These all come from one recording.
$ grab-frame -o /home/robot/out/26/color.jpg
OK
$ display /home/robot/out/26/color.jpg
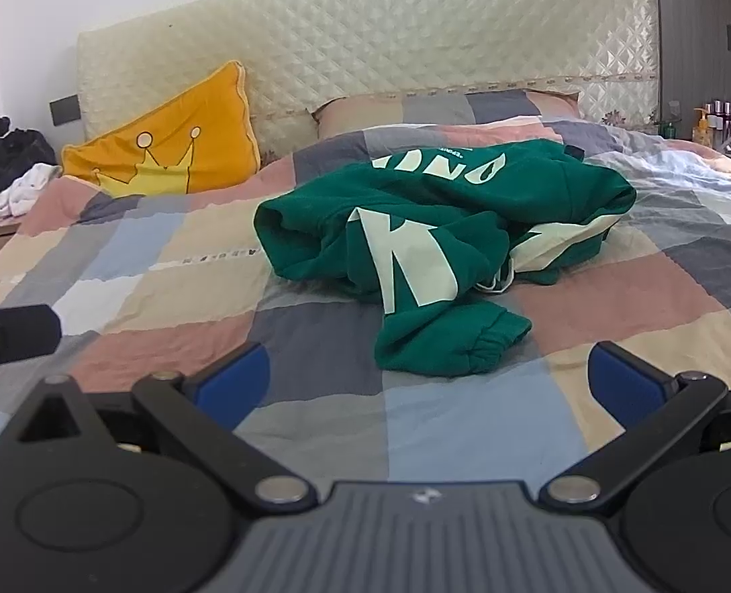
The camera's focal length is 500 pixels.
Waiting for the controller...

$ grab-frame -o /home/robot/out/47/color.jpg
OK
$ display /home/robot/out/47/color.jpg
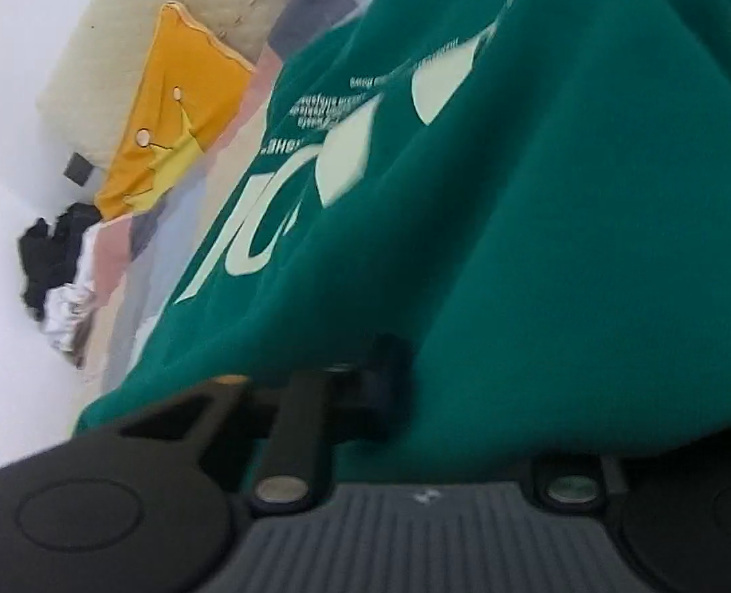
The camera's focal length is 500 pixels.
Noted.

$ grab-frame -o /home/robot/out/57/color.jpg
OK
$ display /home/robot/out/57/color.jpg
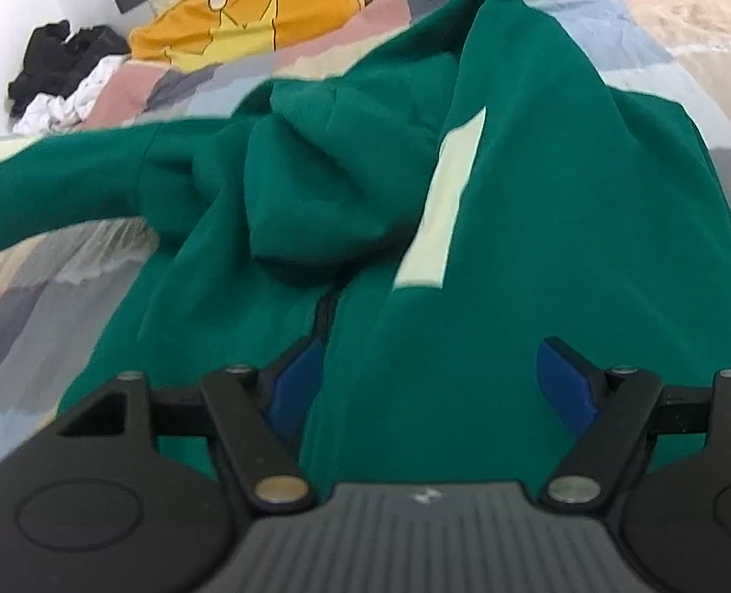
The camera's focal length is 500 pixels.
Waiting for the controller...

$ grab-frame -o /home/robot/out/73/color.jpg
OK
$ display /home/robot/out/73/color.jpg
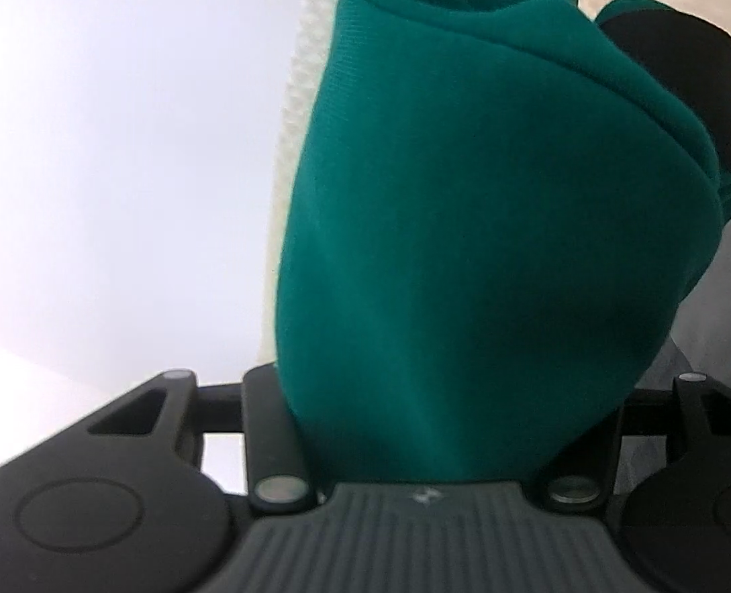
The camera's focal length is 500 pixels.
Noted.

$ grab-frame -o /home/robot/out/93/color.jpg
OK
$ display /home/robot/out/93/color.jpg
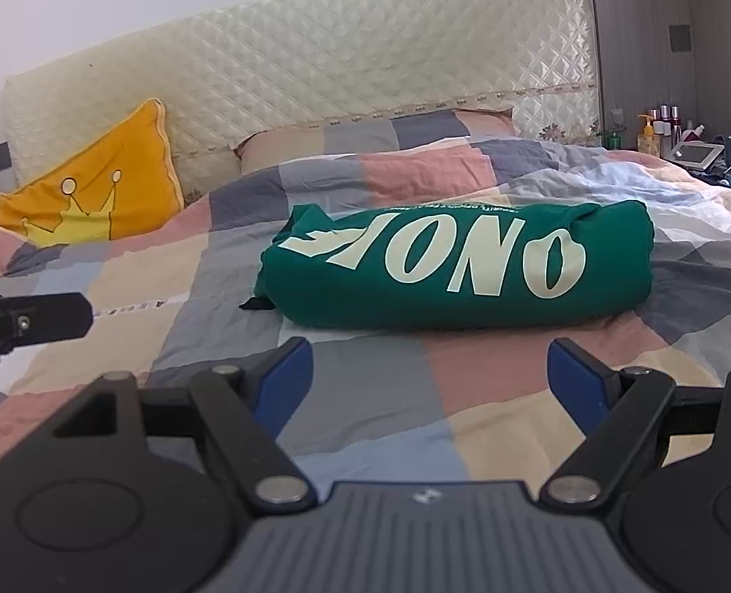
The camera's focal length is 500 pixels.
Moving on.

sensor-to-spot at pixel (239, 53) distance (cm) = 117
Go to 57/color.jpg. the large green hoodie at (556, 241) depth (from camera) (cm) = 23
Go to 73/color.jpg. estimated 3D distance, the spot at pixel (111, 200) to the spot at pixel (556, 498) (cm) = 167
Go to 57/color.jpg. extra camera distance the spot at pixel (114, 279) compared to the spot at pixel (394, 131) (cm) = 14
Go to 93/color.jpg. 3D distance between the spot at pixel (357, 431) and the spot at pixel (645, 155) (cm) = 92
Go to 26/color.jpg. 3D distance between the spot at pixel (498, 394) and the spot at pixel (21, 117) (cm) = 192
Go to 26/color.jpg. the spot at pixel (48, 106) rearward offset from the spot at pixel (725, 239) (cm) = 88
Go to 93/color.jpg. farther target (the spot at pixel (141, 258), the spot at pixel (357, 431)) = spot at pixel (141, 258)
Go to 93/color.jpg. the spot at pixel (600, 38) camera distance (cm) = 119
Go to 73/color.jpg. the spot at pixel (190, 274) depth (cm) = 158
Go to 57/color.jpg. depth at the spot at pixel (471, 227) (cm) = 23
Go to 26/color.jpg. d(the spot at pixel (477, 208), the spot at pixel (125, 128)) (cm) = 113
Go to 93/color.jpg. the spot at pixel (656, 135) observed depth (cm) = 120
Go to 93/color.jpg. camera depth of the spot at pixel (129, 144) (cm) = 114
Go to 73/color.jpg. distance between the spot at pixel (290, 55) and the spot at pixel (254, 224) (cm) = 51
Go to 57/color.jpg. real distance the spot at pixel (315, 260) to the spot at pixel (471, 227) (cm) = 11
